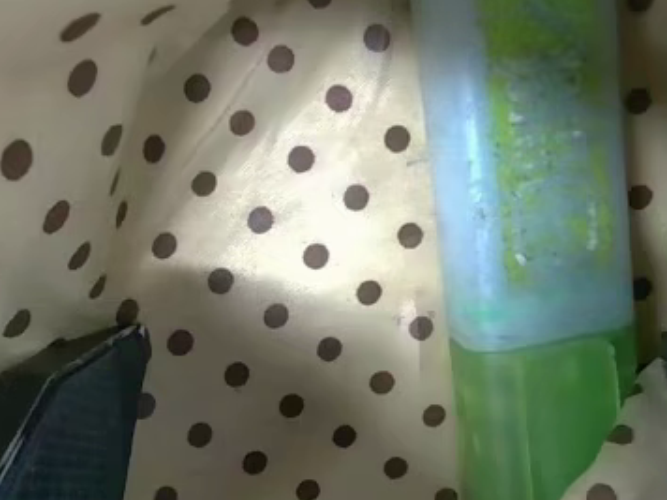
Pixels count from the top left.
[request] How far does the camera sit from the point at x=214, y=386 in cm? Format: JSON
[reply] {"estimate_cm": 11.0}
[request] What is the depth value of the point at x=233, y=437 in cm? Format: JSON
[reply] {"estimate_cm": 11.0}
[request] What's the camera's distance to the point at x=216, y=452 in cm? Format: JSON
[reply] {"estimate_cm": 11.0}
